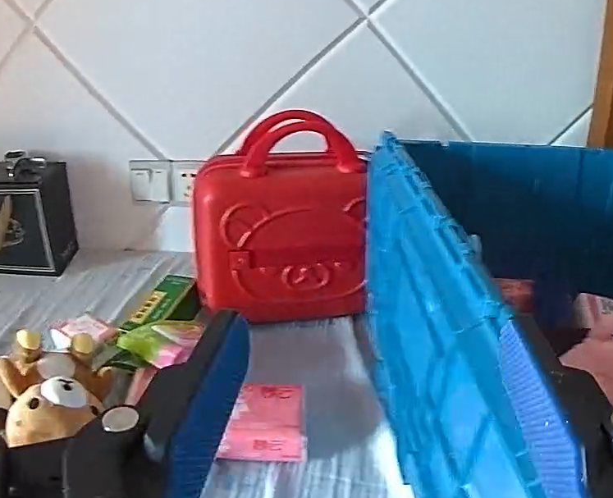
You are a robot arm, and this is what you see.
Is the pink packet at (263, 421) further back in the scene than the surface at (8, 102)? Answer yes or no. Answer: No.
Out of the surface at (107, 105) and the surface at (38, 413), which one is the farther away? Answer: The surface at (107, 105).
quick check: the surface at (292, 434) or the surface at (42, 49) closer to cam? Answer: The surface at (292, 434).
